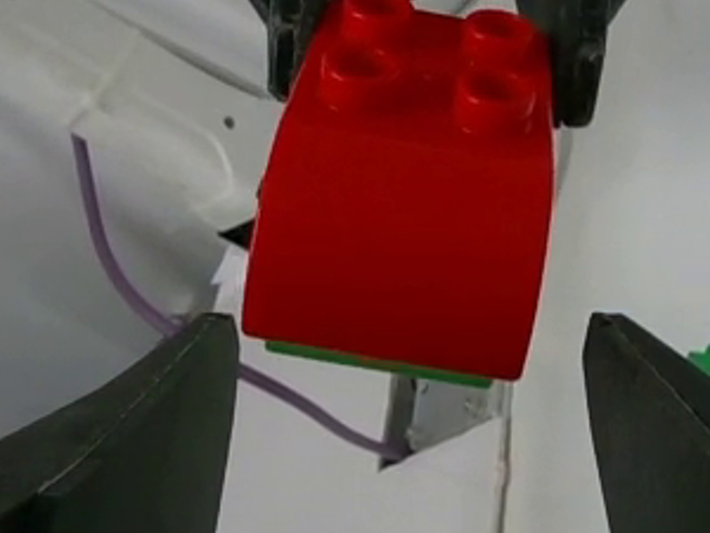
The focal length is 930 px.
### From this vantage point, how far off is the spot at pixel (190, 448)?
Somewhere near 0.120 m.

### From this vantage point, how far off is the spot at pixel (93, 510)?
Somewhere near 0.086 m.

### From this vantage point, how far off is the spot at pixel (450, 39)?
Somewhere near 0.119 m.

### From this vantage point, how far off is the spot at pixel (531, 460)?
Somewhere near 0.477 m.

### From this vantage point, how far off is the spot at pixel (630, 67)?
Somewhere near 0.537 m.

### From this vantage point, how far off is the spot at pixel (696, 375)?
Somewhere near 0.111 m.

